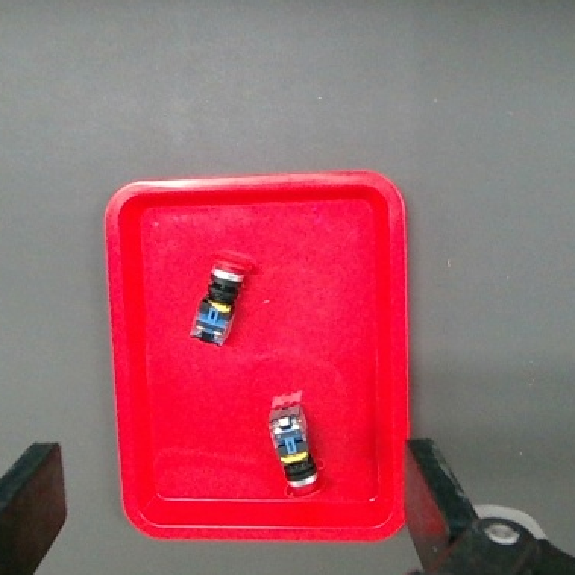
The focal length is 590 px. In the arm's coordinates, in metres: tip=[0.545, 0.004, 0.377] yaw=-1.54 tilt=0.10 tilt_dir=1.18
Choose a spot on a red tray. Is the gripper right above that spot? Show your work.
Red tray: at (164, 390)
Spot straight below the gripper: (302, 306)
Offset right in the image ~ -0.134 m
Offset up in the image ~ -0.080 m
Image right, in the arm's axes = (cos(yaw), sin(yaw)) = (cos(-1.54), sin(-1.54)) = (0.031, -1.000)
Image up, in the arm's axes = (-sin(yaw), cos(yaw)) = (1.000, 0.031)
Move = offset right * image right + offset up * image up = -0.134 * (0.031, -1.000) + (-0.080) * (1.000, 0.031) = (-0.084, 0.132) m
Target = tip + move = (0.545, 0.004) + (-0.084, 0.132) = (0.461, 0.136) m
Length of the move = sqrt((-0.084)**2 + 0.132**2) = 0.156 m
Lined up (within 0.02 m)? 0.156 >= 0.02, so no
